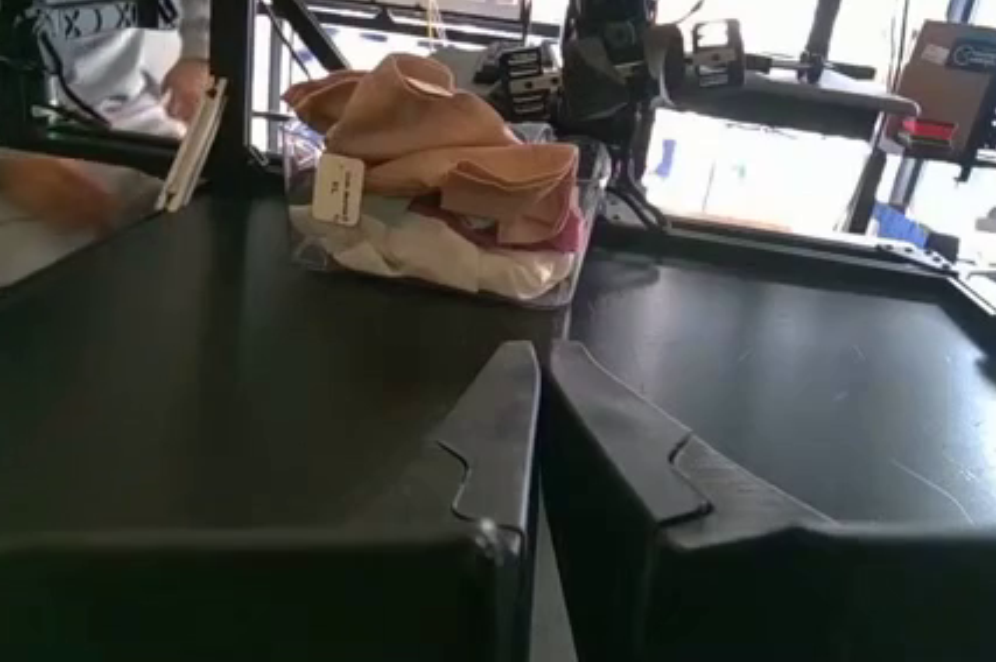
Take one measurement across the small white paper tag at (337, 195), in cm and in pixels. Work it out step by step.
Real span ≈ 4.9 cm
Edge pixels: (335, 222), (340, 157)
Apparent span = √((340 − 335)² + (222 − 157)²) = 65 px
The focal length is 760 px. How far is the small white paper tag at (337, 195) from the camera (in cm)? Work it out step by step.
Depth = focal length × real span / apparent span = 760 × 4.9 / 65 = 57.3 cm
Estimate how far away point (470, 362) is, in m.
0.494
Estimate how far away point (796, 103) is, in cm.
104.3
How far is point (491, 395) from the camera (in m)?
0.086
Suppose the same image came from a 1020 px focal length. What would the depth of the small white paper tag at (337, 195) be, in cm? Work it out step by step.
Depth = focal length × real span / apparent span = 1020 × 4.9 / 65 = 76.9 cm
